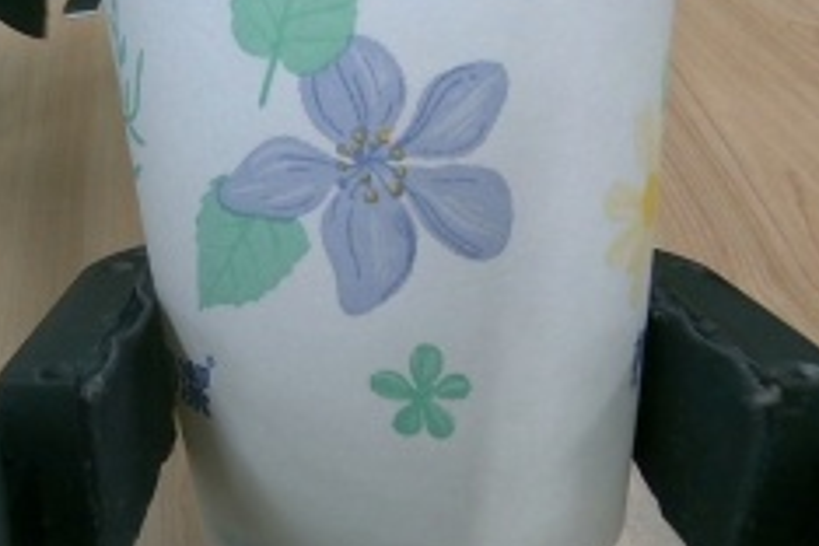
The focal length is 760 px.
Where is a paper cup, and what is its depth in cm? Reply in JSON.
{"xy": [386, 5], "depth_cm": 6.1}
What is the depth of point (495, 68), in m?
0.063
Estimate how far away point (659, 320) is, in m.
0.082
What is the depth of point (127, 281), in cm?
8.6
